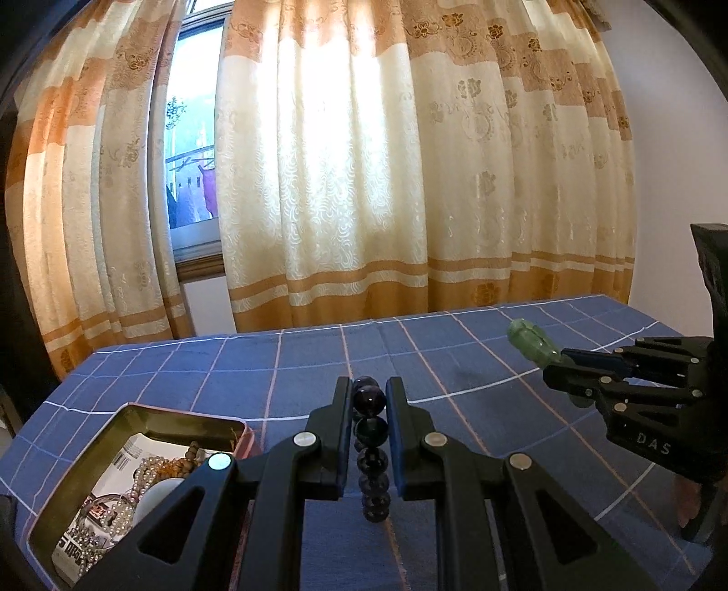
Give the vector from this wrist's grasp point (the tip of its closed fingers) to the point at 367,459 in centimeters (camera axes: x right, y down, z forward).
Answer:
(0.1, 2.8, -2.1)

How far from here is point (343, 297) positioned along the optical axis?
746 millimetres

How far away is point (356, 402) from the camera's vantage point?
4.45 inches

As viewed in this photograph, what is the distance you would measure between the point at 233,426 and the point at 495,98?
1.013 metres

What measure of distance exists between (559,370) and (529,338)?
34 mm

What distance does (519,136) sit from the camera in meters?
0.712

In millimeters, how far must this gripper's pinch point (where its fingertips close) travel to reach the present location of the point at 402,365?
200

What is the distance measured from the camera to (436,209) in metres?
0.743

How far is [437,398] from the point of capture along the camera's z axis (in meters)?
0.263

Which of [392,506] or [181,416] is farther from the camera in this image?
[181,416]

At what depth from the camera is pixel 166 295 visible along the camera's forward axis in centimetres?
65.0

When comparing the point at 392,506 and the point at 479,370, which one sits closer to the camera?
the point at 392,506

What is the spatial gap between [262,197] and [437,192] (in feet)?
1.586

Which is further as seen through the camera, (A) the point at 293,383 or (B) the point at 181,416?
(A) the point at 293,383

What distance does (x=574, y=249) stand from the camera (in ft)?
3.006

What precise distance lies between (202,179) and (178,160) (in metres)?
0.140

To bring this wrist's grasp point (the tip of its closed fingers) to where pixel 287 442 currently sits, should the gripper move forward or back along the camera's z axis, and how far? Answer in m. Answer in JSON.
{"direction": "back", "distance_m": 0.055}

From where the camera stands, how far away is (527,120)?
2.292ft

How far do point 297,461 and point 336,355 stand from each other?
0.285m

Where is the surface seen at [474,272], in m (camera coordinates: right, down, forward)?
(0.327, -0.126, 0.800)

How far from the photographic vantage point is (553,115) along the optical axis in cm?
67.8

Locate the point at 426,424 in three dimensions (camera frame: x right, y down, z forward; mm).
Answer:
(20, 38, 89)

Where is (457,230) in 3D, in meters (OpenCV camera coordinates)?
(0.265, -0.244, 0.762)

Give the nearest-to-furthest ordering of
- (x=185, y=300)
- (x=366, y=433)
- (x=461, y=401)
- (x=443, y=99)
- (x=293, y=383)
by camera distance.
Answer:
(x=366, y=433) → (x=461, y=401) → (x=293, y=383) → (x=443, y=99) → (x=185, y=300)

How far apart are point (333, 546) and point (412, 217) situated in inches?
28.47

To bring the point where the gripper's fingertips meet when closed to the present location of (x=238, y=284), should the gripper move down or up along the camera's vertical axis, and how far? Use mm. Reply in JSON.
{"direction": "up", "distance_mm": 113}

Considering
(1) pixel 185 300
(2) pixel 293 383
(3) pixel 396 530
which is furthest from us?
(1) pixel 185 300
